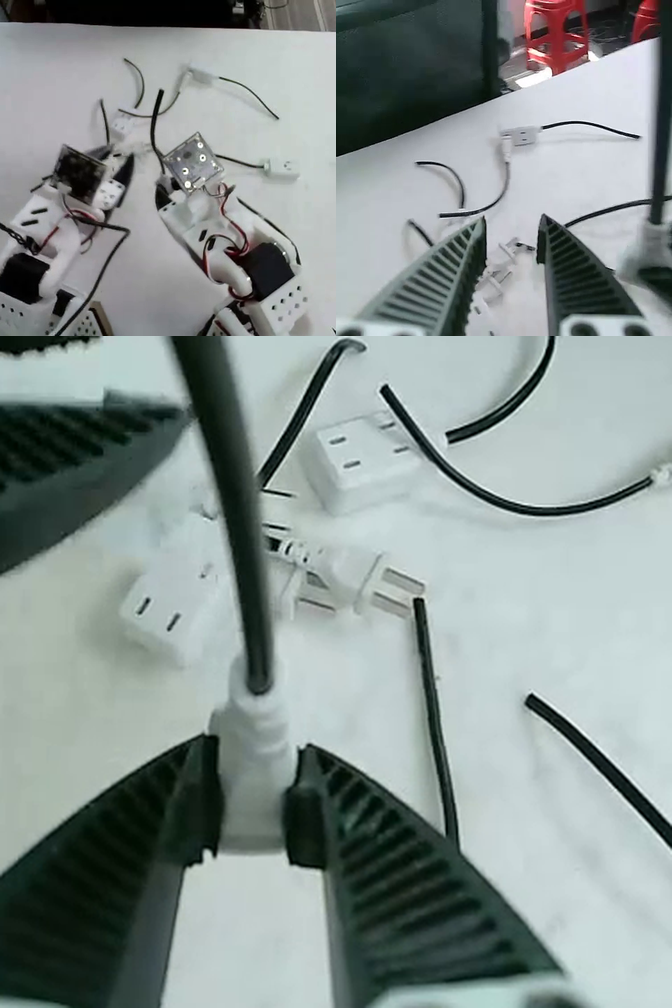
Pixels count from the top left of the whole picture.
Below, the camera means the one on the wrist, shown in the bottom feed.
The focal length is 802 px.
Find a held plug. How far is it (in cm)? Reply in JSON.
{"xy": [248, 730], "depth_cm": 11.8}
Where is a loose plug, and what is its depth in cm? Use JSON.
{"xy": [355, 572], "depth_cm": 30.3}
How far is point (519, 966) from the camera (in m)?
0.085
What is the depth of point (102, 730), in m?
0.269
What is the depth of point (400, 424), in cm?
32.2
